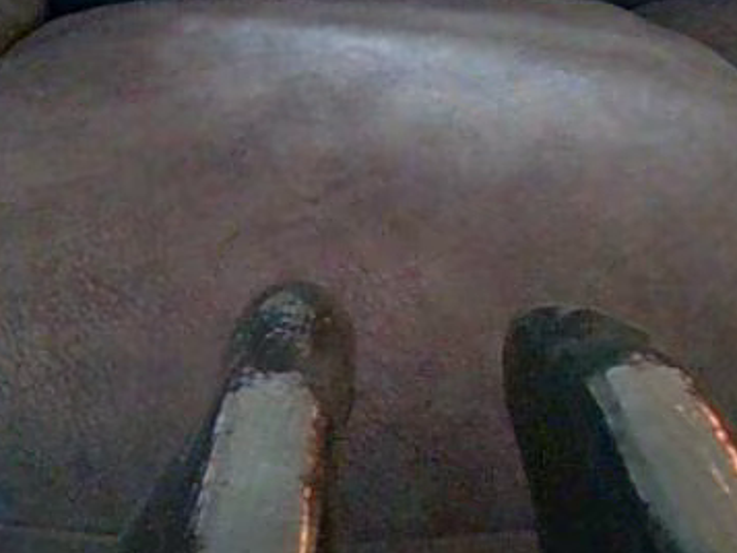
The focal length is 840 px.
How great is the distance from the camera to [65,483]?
0.264 m

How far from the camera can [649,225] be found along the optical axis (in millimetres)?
330

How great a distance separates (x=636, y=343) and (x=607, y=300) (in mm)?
235

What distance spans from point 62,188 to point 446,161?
0.158 m

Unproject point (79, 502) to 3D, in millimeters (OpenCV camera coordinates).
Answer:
(-95, 74, 264)

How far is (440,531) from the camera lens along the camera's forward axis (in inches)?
10.86

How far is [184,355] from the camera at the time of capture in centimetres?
28.0

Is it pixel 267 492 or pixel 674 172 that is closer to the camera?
pixel 267 492

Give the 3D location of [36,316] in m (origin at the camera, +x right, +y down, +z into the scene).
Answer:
(-0.117, 0.014, 0.286)

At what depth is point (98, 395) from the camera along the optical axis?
0.272 metres

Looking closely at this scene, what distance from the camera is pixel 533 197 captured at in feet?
1.098

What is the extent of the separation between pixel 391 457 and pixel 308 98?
186 mm

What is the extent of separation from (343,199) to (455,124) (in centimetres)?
7.5

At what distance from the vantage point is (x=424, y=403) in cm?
28.0

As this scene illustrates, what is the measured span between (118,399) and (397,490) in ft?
0.320

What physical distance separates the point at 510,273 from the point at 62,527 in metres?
0.178

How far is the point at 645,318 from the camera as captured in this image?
303 mm

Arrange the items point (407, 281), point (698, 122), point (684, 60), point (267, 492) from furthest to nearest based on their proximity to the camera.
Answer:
point (684, 60), point (698, 122), point (407, 281), point (267, 492)

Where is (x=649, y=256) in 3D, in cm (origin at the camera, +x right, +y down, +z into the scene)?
(10.5, -0.7, 32.0)

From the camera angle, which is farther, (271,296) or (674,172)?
(674,172)

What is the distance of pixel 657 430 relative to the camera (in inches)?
2.59

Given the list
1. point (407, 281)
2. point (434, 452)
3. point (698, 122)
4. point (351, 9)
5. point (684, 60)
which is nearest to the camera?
point (434, 452)

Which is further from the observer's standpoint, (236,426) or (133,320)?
(133,320)
